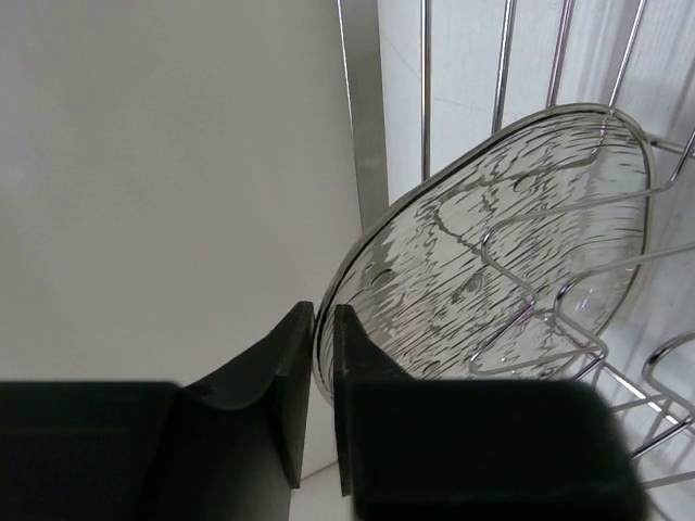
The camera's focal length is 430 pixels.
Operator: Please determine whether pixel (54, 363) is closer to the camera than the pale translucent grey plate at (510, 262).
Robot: No
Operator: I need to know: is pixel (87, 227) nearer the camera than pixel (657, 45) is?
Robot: No
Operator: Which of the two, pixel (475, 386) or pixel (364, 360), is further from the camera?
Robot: pixel (364, 360)
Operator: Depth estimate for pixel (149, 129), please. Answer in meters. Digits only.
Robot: 0.327
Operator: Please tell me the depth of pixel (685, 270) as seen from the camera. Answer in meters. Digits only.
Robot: 0.174
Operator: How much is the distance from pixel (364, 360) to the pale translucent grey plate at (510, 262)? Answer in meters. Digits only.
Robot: 0.106
